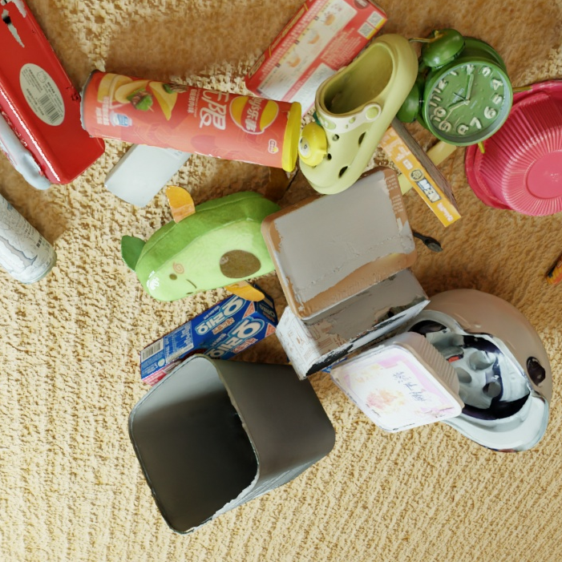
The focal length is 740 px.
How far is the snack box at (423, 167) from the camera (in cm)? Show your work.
Edge pixels: (386, 130), (458, 219)
Actual size across the view: about 13.4 cm
Apparent size = sqrt((458 - 386)^2 + (219 - 130)^2) = 114 px
Depth = focal length * actual size / apparent size = 740 * 13.4 / 114 = 87.0 cm
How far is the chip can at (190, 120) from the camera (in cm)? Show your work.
Edge pixels: (80, 102), (299, 138)
Actual size across the view: about 22.9 cm
Apparent size = sqrt((299 - 80)^2 + (138 - 102)^2) = 222 px
Depth = focal length * actual size / apparent size = 740 * 22.9 / 222 = 76.3 cm
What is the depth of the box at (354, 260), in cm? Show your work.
Edge pixels: (280, 318), (416, 257)
Actual size across the view: about 18.4 cm
Apparent size = sqrt((416 - 280)^2 + (318 - 257)^2) = 149 px
Depth = focal length * actual size / apparent size = 740 * 18.4 / 149 = 91.4 cm
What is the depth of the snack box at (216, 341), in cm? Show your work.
Edge pixels: (141, 378), (273, 301)
Actual size across the view: about 21.5 cm
Apparent size = sqrt((273 - 141)^2 + (378 - 301)^2) = 153 px
Depth = focal length * actual size / apparent size = 740 * 21.5 / 153 = 104.0 cm
